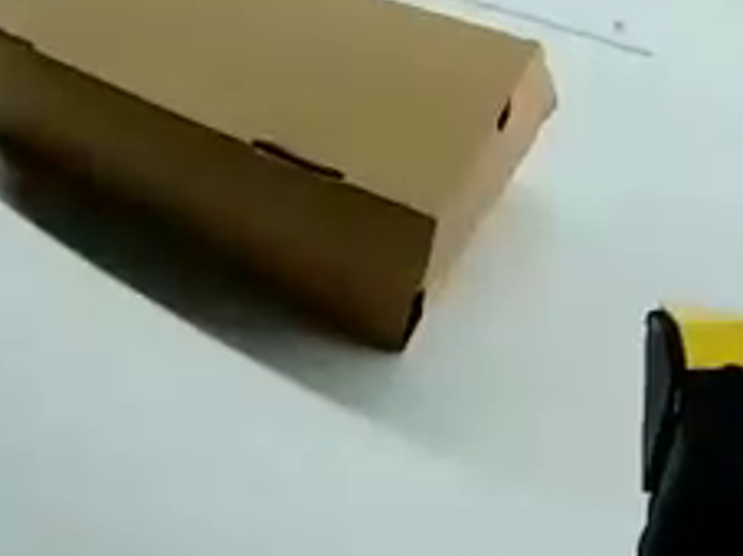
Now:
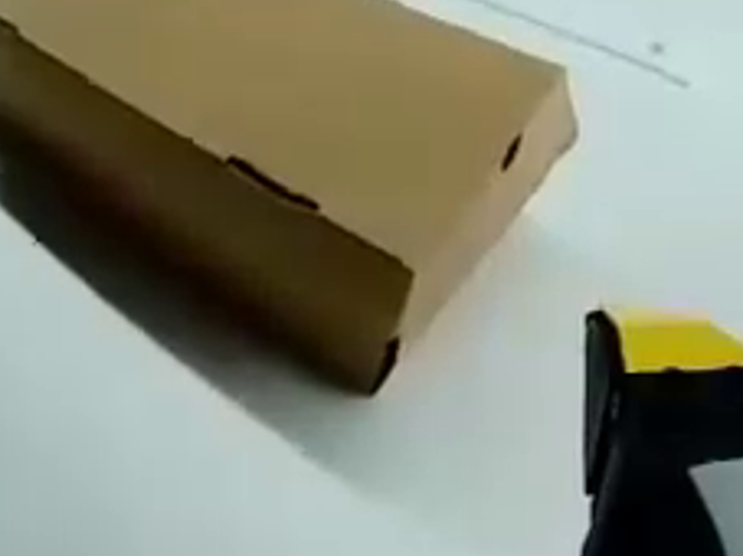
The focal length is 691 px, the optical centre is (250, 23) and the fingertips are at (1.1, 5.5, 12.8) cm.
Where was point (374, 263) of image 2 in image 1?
[399, 220]
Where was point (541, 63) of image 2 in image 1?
[518, 40]
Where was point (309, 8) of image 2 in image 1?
[300, 6]
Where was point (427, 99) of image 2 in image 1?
[423, 77]
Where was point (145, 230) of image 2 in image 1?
[169, 220]
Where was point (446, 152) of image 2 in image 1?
[445, 118]
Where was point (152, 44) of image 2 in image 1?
[165, 47]
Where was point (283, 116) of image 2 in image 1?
[297, 100]
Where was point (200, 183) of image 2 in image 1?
[224, 169]
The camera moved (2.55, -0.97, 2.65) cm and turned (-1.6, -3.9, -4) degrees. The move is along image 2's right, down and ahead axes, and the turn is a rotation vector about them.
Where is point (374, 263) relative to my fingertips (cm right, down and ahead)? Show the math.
Same point in image 1: (399, 220)
Lens distortion: small
Without the rotation = (399, 220) rotated by (1.6, 3.9, 4) degrees = (434, 214)
Shift in x = 434 - 374 = 60 px
Pixels from centre = 434 - 250 = 184 px
Depth = (focal length * move right - pixels from centre * move ahead) / shift = (691 * 2.55 - 184 * 2.65) / 60 = (1762.05 - 487.6) / 60 = 1274.45 / 60 = 21.2 cm
Right of the camera: about 4.0 cm
Down from the camera: about 7.8 cm
From the fingertips = (right, down, depth) - fingertips = (4.0, 7.8, 21.2) - (1.1, 5.5, 12.8) = (2.9, 2.3, 8.4) cm
Between the fingers? no
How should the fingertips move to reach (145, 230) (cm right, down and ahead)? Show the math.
Same point in image 1: (169, 220)
Lens distortion: small
Without the rotation = (169, 220) rotated by (1.6, 3.9, 4) degrees = (204, 194)
Shift in x = 204 - 145 = 59 px
Pixels from centre = 204 - 250 = -46 px
Depth = (focal length * move right - pixels from centre * move ahead) / shift = (691 * 2.55 - (-46) * 2.65) / 59 = (1762.05 - (-121.9)) / 59 = 1883.95 / 59 = 31.9 cm
Right of the camera: about -5.1 cm
Down from the camera: about 10.0 cm
From the fingertips = (right, down, depth) - fingertips = (-5.1, 10.0, 31.9) - (1.1, 5.5, 12.8) = (-6.2, 4.5, 19.1) cm
Between the fingers? no
